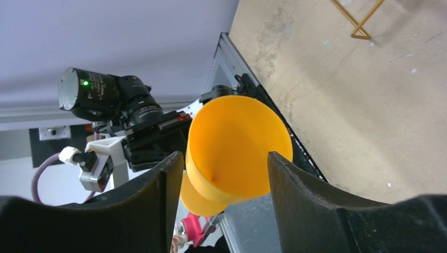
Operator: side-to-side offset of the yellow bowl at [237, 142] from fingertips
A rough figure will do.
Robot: right by 1 centimetre
